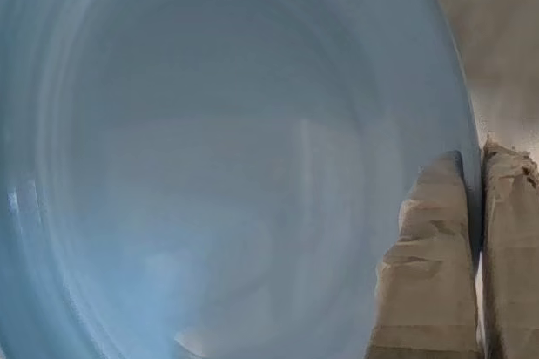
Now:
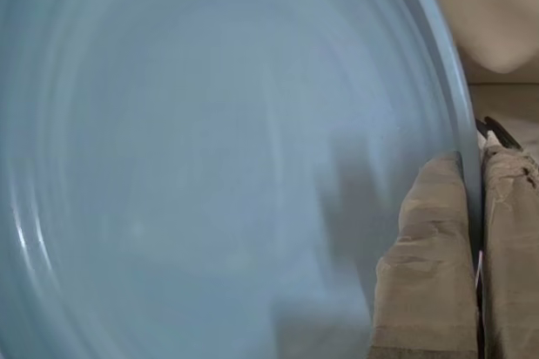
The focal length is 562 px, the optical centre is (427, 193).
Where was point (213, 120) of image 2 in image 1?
out of view
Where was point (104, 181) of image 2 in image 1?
out of view
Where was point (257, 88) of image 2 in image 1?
out of view
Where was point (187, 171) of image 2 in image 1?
out of view
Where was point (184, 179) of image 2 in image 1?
out of view
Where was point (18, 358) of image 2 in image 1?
moved
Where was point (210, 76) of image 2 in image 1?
out of view
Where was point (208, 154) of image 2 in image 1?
out of view
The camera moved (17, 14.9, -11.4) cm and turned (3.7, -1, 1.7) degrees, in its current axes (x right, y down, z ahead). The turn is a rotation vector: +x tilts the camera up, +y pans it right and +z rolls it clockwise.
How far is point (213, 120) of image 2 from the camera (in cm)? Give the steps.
Same point in image 1: out of view, so can't triangulate
Depth: about 17.1 cm
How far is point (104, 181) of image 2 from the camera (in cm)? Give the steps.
Same point in image 1: out of view, so can't triangulate
Depth: about 18.6 cm
